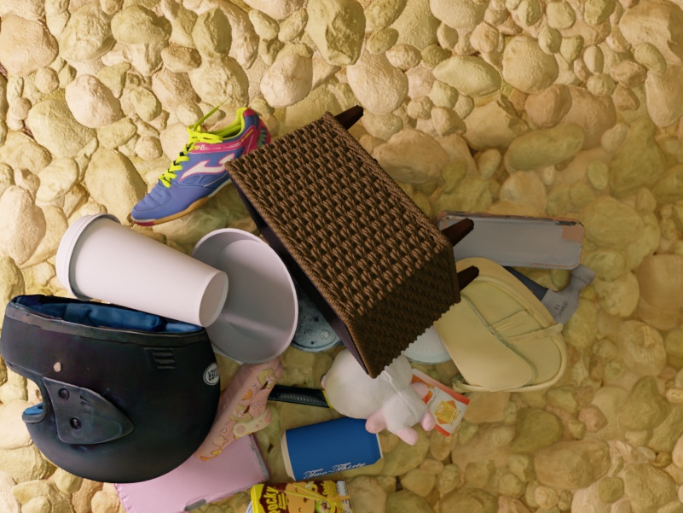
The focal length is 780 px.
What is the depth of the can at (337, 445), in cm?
119.4
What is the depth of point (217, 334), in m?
1.21
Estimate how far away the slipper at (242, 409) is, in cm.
117.2
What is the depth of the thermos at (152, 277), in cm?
110.9
